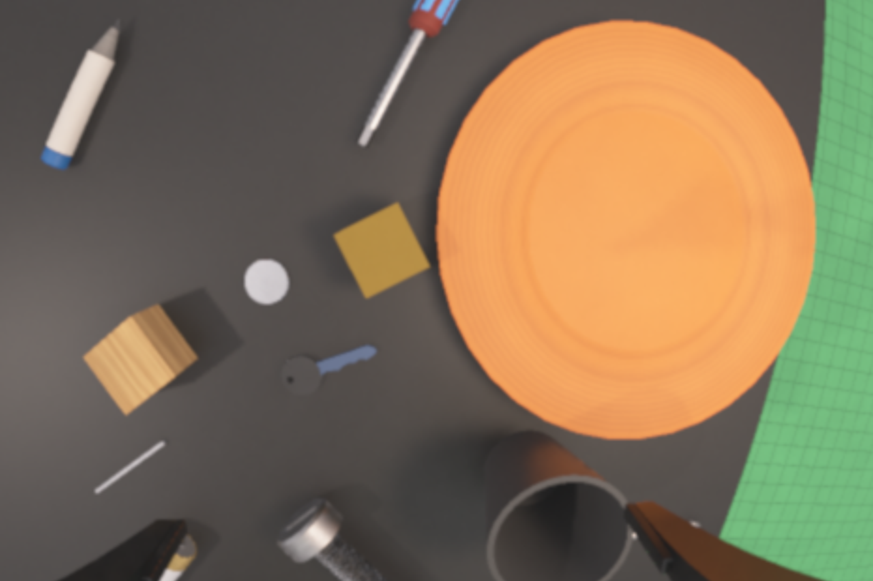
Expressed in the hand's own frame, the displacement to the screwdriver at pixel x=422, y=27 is 1.2 cm right, 16.1 cm up and 18.6 cm forward.
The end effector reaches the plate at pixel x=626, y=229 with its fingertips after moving 12.6 cm right, 5.7 cm up and 19.6 cm forward.
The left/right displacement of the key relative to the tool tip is 4.6 cm left.
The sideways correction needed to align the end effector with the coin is 7.1 cm left.
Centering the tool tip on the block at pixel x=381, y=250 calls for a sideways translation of 0.8 cm left.
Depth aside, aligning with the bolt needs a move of 2.6 cm left and 13.3 cm down.
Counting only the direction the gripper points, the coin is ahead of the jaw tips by 19.6 cm.
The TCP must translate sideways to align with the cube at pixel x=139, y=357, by 13.2 cm left.
